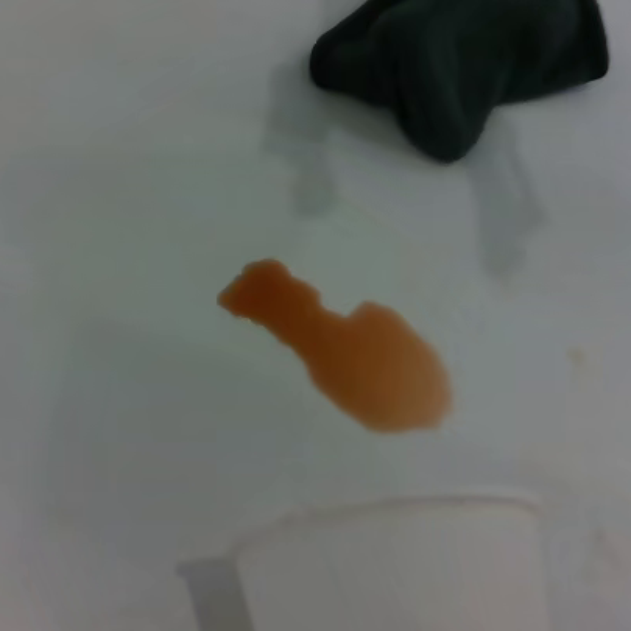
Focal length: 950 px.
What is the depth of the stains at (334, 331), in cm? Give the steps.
True size: about 8.0 cm
Endpoints: (254, 261), (438, 422)
Apparent size = sqrt((438 - 254)^2 + (422 - 261)^2) = 244 px
Distance from the camera = focal length * true size / apparent size = 950 * 8.0 / 244 = 31.1 cm
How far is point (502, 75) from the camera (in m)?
0.367
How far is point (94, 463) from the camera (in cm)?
27.2
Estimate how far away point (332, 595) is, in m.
0.259
